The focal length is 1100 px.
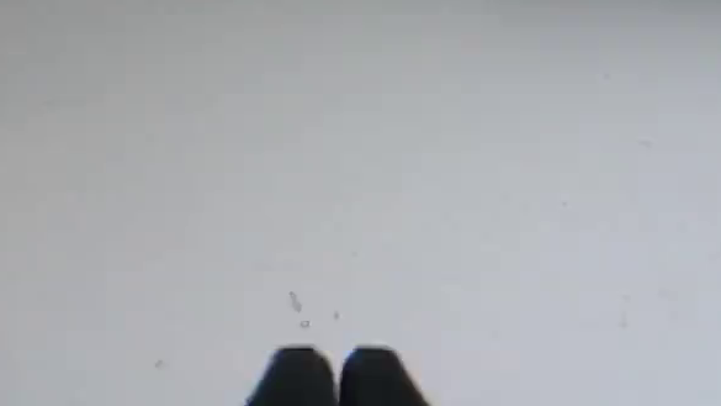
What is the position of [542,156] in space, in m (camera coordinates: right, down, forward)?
(0.082, -0.021, 0.502)

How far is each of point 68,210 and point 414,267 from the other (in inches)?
5.59

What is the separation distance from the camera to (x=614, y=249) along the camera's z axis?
0.44m

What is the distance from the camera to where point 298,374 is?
0.359ft

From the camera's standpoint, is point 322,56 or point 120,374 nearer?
point 120,374

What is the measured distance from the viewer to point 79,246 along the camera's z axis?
42.5 centimetres

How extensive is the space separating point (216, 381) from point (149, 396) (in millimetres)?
22

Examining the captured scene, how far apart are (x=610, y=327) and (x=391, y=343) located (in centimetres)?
8.1

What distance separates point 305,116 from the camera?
0.52 meters

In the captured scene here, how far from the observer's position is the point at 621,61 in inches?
23.11

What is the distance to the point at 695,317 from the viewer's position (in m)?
0.41

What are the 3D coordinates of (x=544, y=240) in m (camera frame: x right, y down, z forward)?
(0.074, 0.015, 0.446)

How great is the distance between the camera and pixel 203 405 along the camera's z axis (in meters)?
0.36

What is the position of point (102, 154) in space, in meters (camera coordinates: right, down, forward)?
(-0.113, -0.021, 0.481)

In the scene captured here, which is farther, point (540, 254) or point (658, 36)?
point (658, 36)

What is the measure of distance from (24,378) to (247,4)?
317 millimetres

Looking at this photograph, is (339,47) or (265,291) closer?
(265,291)

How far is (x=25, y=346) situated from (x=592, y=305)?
0.671 feet

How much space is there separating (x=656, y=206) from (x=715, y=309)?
6.9cm

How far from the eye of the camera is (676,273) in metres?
0.43

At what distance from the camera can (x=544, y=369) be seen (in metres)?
0.38
